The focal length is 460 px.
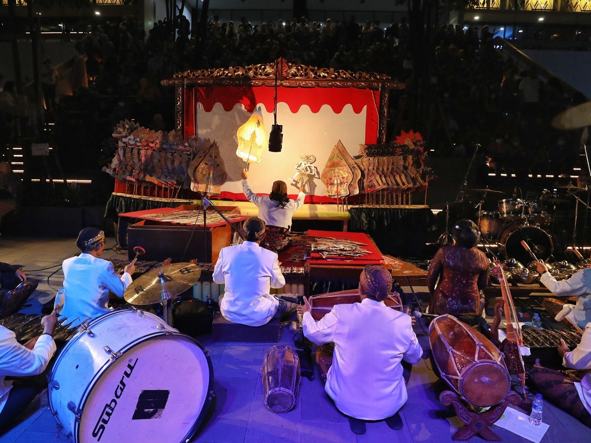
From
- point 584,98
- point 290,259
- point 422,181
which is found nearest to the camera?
point 290,259

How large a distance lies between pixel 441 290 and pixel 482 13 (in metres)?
12.0

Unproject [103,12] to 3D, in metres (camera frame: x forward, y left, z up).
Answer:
(13.71, 5.82, 6.32)

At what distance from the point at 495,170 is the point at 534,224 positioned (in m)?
3.74

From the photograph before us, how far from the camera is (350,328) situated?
3401mm

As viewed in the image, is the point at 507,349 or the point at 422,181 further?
the point at 422,181

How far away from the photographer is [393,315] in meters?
3.39

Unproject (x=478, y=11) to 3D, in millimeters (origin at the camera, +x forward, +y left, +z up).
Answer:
(13890, -5514, 6339)

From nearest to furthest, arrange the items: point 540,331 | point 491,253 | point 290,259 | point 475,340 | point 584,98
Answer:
point 475,340 → point 540,331 → point 290,259 → point 491,253 → point 584,98

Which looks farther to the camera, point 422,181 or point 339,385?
point 422,181

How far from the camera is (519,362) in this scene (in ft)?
12.9

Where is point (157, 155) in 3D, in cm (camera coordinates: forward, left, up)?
(925, 281, 134)

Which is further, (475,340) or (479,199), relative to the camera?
(479,199)

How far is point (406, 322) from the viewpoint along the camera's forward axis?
341cm

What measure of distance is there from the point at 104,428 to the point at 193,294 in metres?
3.30

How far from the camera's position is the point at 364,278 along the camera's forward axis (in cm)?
341

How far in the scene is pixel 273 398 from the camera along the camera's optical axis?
150 inches

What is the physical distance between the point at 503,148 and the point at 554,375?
780 cm

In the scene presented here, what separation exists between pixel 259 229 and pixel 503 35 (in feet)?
40.3

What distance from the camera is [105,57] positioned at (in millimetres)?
12296

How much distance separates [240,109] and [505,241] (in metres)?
5.83

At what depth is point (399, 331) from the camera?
11.1 feet

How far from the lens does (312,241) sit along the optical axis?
7.29 metres
